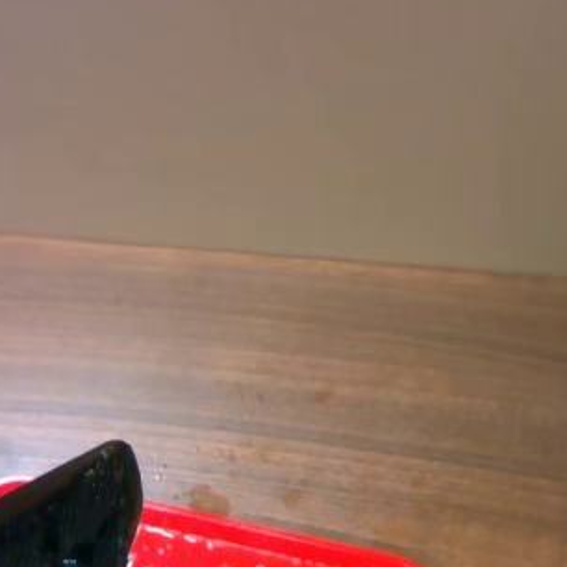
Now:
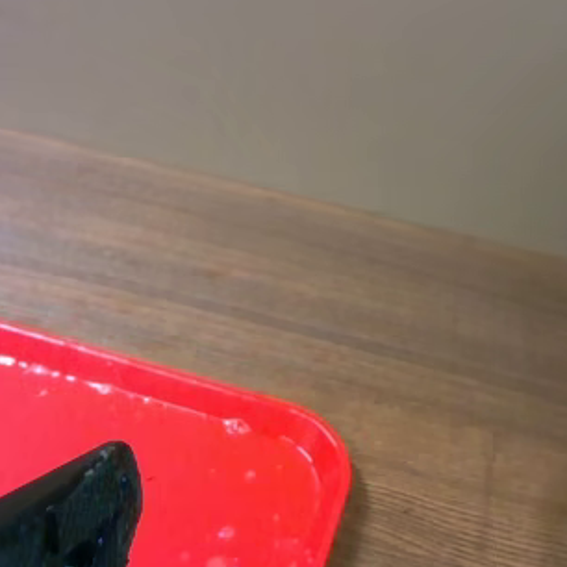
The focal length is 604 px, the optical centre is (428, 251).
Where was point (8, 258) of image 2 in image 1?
[172, 418]
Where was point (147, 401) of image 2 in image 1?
[296, 562]
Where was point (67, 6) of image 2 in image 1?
[144, 152]
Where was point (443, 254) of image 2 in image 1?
[515, 311]
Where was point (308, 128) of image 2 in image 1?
[373, 212]
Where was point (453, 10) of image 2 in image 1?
[485, 99]
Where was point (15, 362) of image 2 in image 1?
[204, 539]
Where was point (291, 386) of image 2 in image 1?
[398, 518]
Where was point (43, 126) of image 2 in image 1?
[157, 238]
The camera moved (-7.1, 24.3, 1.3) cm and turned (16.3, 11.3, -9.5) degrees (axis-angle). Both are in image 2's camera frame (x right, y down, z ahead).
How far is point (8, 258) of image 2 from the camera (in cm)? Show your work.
In image 1: (172, 418)
Lens distortion: small
With the camera's turn undone = (172, 418) rotated by (-16.3, -11.3, 9.5) degrees = (-80, 590)
Parallax in y = 590 - 258 = 332 px
Pixels from centre = 590 - 251 = 339 px
Depth = (focal length · move down - pixels from centre · move ahead) / parallax = (604 · 24.3 - 339 · 1.3) / 332 = (14677.2 - 440.7) / 332 = 14236.5 / 332 = 42.9 cm
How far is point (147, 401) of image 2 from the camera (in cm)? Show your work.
In image 1: (296, 562)
Lens distortion: small
With the camera's turn undone = (296, 562) rotated by (-16.3, -11.3, 9.5) degrees = (30, 819)
Parallax in y = 819 - 401 = 418 px
Pixels from centre = 819 - 251 = 568 px
Depth = (focal length · move down - pixels from centre · move ahead) / parallax = (604 · 24.3 - 568 · 1.3) / 418 = (14677.2 - 738.4) / 418 = 13938.8 / 418 = 33.3 cm
